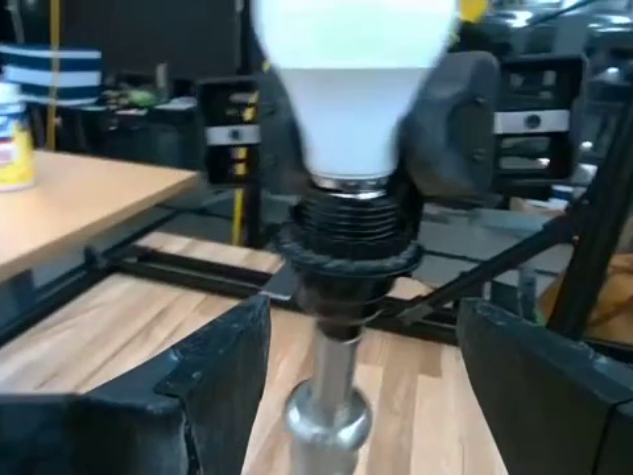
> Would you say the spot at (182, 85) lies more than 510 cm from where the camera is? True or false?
false
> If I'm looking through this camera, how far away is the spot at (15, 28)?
~322.9 cm
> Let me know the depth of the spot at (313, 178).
~14.3 cm
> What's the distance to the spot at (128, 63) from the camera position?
~325.7 cm
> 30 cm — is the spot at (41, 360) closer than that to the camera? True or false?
false
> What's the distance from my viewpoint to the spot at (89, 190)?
~95.0 cm
